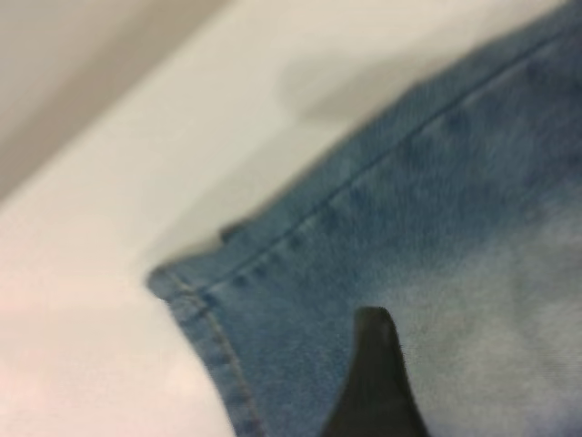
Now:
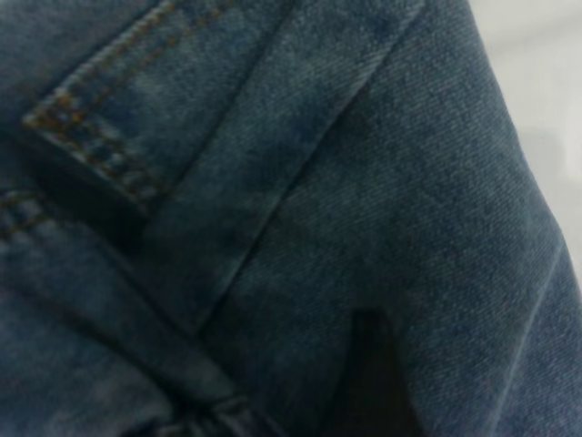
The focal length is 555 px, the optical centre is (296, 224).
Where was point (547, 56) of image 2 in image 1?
out of view
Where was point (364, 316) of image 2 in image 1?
on the gripper
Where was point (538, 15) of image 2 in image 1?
out of view
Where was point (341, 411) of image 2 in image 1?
on the gripper
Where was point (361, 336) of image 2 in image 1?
on the gripper
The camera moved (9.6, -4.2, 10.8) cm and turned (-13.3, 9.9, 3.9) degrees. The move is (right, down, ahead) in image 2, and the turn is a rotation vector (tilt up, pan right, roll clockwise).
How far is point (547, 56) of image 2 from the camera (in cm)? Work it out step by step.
Same point in image 1: out of view, so can't triangulate
Depth ≈ 16.9 cm
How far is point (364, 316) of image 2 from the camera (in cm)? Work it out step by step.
Same point in image 1: it moves with the camera, so can't triangulate
Depth ≈ 12.0 cm
